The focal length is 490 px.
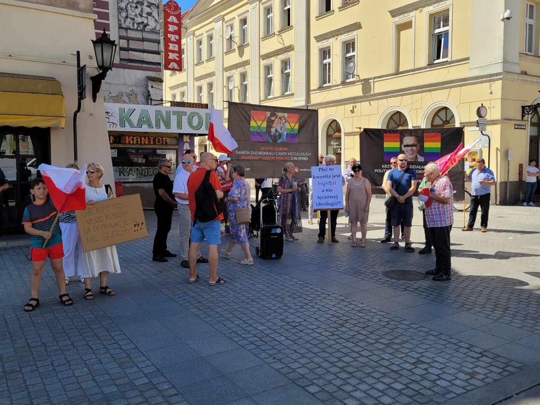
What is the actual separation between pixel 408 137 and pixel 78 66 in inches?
305

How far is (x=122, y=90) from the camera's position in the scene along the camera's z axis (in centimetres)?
1770

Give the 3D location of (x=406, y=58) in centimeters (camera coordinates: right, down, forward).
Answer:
(626, -657, 2222)

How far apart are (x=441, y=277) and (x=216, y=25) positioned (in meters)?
32.9

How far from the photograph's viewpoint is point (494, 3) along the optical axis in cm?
1841

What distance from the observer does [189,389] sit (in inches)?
149

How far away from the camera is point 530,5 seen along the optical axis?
19562 millimetres

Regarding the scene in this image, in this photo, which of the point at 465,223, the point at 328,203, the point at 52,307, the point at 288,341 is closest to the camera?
the point at 288,341

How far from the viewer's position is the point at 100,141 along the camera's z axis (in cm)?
1173

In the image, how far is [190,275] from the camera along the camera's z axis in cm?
714

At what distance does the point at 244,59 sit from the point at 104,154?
2332 centimetres

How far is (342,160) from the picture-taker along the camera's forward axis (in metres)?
25.7

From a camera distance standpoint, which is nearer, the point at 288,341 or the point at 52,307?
the point at 288,341

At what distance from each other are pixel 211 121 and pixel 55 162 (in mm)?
4624

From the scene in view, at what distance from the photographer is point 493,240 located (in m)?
10.8

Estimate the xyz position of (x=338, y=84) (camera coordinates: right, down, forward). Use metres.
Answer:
(3.68, -6.30, 25.98)

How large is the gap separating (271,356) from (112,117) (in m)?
12.5

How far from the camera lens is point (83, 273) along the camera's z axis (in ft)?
20.5

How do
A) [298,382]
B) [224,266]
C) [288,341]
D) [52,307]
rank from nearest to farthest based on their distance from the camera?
[298,382], [288,341], [52,307], [224,266]

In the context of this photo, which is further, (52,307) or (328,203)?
(328,203)

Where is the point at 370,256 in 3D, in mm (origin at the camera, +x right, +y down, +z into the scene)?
(1878, 999, 9047)

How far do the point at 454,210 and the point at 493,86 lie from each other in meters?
5.70

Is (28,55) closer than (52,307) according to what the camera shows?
No
